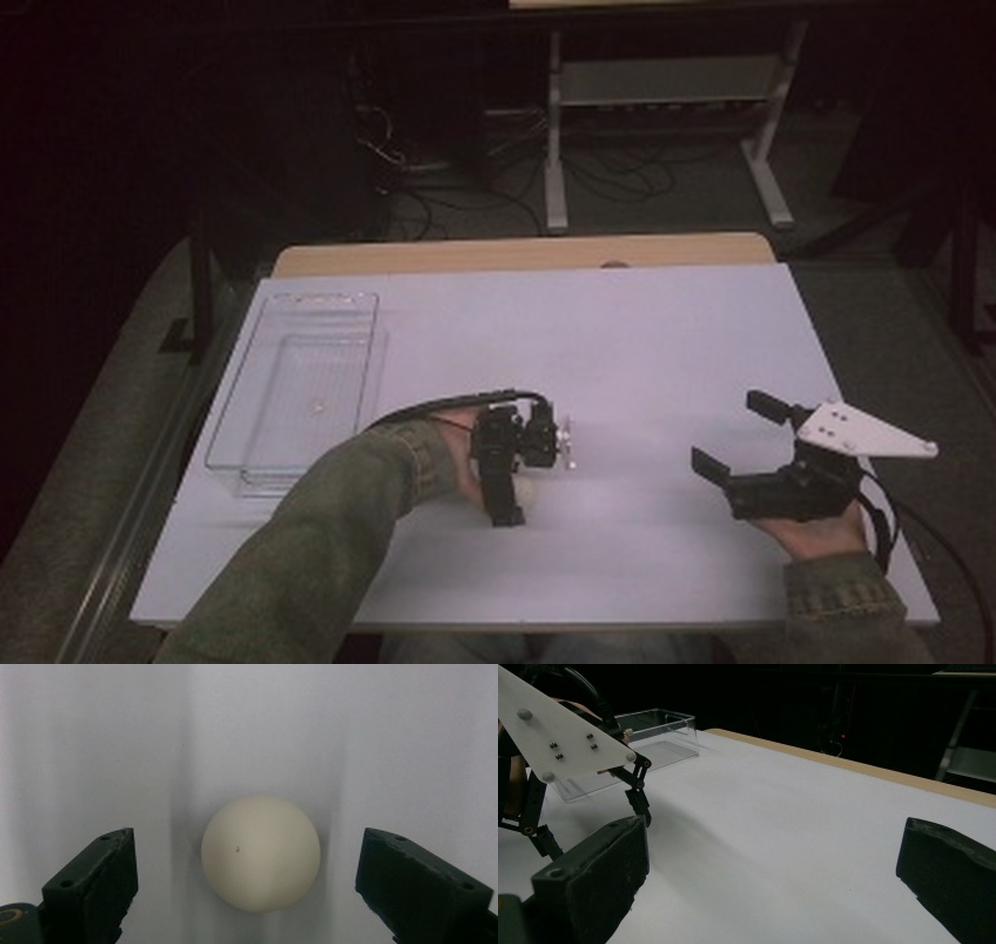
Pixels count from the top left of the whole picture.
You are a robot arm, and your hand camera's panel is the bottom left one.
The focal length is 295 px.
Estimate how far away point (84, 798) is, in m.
0.13
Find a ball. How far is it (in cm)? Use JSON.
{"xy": [260, 852], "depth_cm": 8.5}
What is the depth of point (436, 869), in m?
0.07
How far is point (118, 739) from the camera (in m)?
0.12
